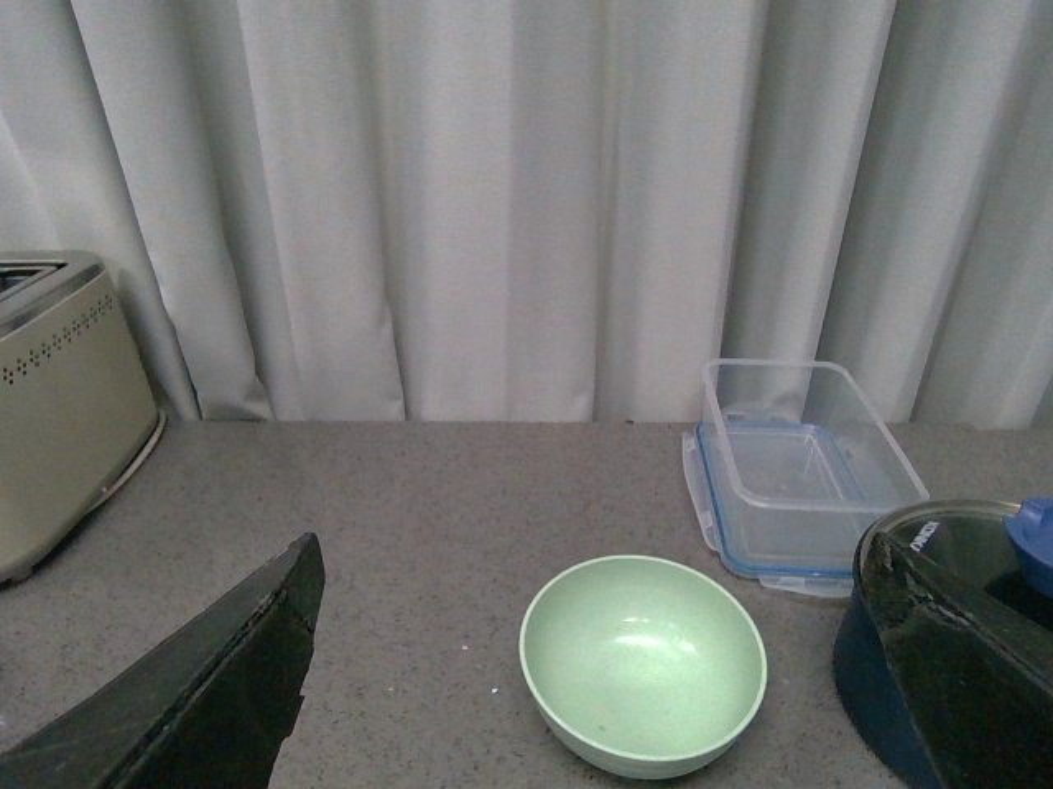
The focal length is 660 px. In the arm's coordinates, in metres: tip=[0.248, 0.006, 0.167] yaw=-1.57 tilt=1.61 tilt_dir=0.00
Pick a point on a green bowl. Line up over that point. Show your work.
Green bowl: pixel (642, 663)
Spot straight below the gripper: below the picture
Error right in the picture ~ 0.056 m
Error up in the picture ~ 0.209 m
Picture right, in the arm's axes = (cos(yaw), sin(yaw)) = (cos(-1.57), sin(-1.57)) = (0.001, -1.000)
Picture up, in the arm's axes = (-sin(yaw), cos(yaw)) = (1.000, 0.001)
Move = error right * picture right + error up * picture up = 0.056 * (0.001, -1.000) + 0.209 * (1.000, 0.001) = (0.209, -0.056) m
Target = tip + move = (0.248, 0.006) + (0.209, -0.056) = (0.457, -0.050) m
Distance to move = sqrt(0.209**2 + (-0.056)**2) = 0.216 m
Lined up already (within 0.02 m)? 0.216 >= 0.02, so no
